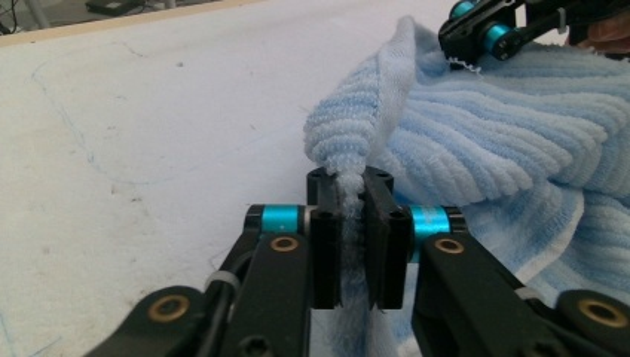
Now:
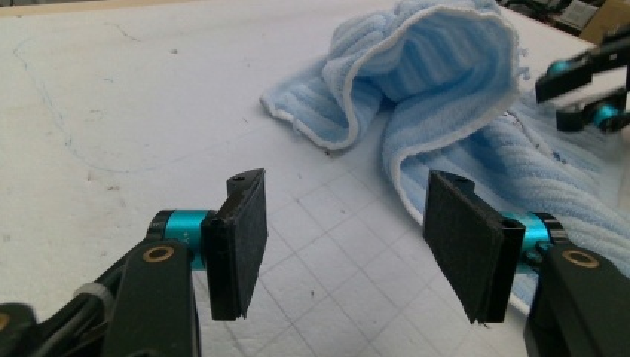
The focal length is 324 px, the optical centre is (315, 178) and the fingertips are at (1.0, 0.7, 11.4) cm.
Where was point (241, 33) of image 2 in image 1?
[242, 42]
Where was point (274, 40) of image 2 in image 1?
[274, 46]
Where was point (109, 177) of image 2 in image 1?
[131, 189]
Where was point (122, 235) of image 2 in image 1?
[148, 242]
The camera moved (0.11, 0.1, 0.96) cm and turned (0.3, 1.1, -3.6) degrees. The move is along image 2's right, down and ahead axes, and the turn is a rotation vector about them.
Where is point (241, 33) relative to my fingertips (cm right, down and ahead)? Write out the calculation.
Same point in image 1: (242, 42)
Lens distortion: small
With the camera's turn undone = (242, 42) rotated by (-0.3, -1.1, 3.6) degrees = (244, 39)
Disparity in y = 39 − 33 = 6 px, too small to triangulate
Depth ≈ 29.4 cm
Right of the camera = (x − centre x) × depth ÷ focal length = (241 − 315) × 29.4 ÷ 324 = -6.7 cm
Down from the camera = (y − centre y) × depth ÷ focal length = (33 − 178) × 29.4 ÷ 324 = -13.2 cm
Offset = (right, down, depth) − fingertips = (-6.7, -13.2, 29.4) − (1.0, 0.7, 11.4) = (-7.7, -13.9, 18.0) cm
Between the fingers? no
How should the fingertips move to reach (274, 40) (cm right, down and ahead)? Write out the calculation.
Same point in image 1: (274, 46)
Lens distortion: small
With the camera's turn undone = (274, 46) rotated by (-0.3, -1.1, 3.6) degrees = (276, 45)
Disparity in y = 45 − 40 = 5 px, too small to triangulate
Depth ≈ 29.6 cm
Right of the camera = (x − centre x) × depth ÷ focal length = (274 − 315) × 29.6 ÷ 324 = -3.7 cm
Down from the camera = (y − centre y) × depth ÷ focal length = (40 − 178) × 29.6 ÷ 324 = -12.6 cm
Offset = (right, down, depth) − fingertips = (-3.7, -12.6, 29.6) − (1.0, 0.7, 11.4) = (-4.7, -13.3, 18.2) cm
Between the fingers? no
